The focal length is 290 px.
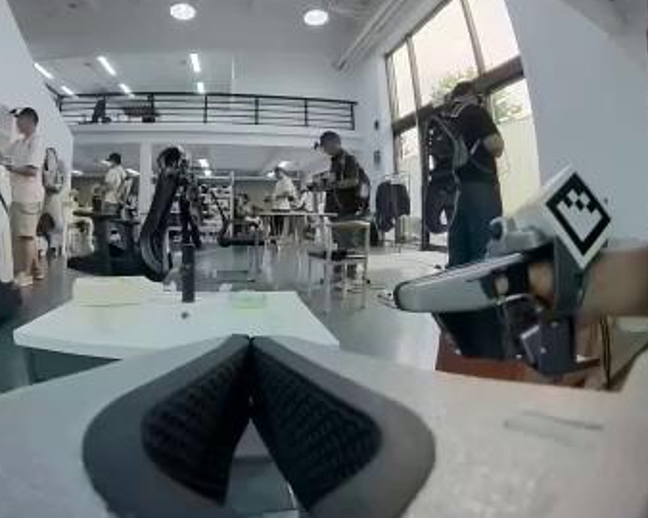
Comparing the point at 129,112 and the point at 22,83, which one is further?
the point at 129,112

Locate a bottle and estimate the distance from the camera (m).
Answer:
[117,292], 0.707 m

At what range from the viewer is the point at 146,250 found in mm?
1409

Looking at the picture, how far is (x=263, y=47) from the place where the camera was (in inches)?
217.38

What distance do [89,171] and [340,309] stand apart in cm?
672.8

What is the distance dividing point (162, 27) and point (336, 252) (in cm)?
661.9

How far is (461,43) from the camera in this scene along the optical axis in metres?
3.92

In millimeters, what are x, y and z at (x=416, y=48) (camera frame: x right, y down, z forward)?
(2098, -4043, 4930)

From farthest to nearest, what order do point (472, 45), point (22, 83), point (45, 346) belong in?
1. point (472, 45)
2. point (22, 83)
3. point (45, 346)

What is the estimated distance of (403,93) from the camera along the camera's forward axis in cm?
562.1

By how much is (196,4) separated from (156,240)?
259.65 inches

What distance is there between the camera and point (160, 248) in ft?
5.07

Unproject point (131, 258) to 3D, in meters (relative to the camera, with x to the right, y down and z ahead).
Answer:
(-1.102, 0.036, 1.450)

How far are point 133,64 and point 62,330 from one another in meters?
7.49

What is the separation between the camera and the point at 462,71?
13.396 ft

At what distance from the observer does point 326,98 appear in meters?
6.55

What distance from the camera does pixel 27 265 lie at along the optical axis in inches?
70.02
